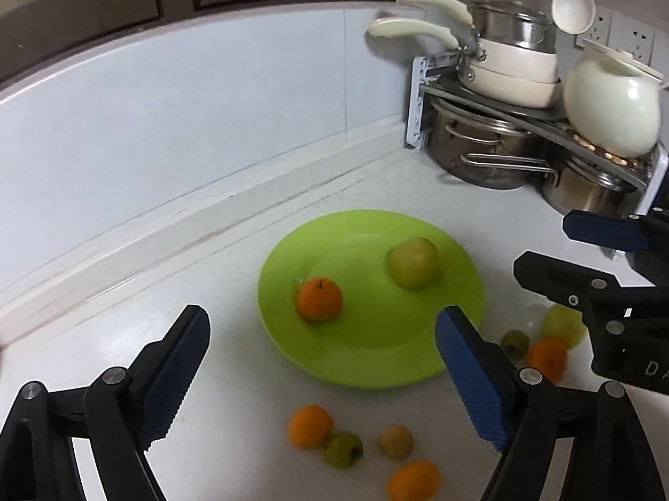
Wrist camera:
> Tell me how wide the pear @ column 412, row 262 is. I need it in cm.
~5.1 cm
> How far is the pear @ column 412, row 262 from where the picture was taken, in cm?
~29.4 cm
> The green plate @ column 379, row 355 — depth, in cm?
~25.6 cm
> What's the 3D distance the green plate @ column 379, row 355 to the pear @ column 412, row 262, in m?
~0.091 m
